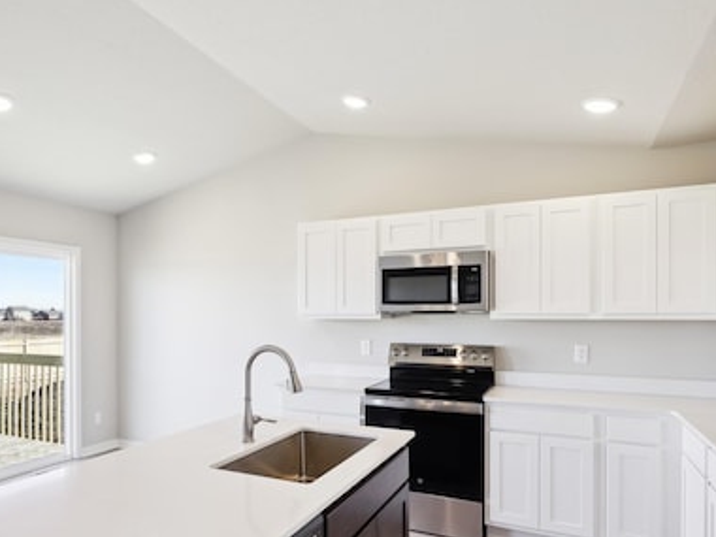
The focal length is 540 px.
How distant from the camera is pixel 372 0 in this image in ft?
7.50

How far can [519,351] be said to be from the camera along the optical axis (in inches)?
152

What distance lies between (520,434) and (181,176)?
11.3 ft

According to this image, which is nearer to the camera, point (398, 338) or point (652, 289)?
point (652, 289)

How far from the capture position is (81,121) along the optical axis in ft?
11.5

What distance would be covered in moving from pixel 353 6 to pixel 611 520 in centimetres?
289

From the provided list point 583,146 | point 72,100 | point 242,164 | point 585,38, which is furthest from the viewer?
point 242,164

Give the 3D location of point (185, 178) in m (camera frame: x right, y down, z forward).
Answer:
(-1.57, -0.80, 4.86)

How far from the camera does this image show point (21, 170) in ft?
13.0

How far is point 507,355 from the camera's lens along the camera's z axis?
3883mm

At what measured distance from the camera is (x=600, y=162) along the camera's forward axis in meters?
3.79

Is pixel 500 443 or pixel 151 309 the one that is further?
pixel 151 309

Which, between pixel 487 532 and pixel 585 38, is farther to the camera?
pixel 487 532

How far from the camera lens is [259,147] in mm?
4667

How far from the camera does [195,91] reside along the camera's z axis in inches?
138

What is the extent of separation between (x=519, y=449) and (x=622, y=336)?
102 centimetres

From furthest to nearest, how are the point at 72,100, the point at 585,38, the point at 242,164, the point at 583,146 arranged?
the point at 242,164 > the point at 583,146 > the point at 72,100 > the point at 585,38

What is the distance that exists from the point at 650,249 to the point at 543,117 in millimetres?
961

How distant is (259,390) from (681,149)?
3.47 metres

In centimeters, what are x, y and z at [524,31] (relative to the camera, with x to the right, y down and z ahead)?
(65, -94, 240)

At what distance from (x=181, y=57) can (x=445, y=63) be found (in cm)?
145

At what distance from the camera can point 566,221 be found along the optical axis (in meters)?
3.49

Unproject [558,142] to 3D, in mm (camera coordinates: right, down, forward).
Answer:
(1284, -802, 3850)
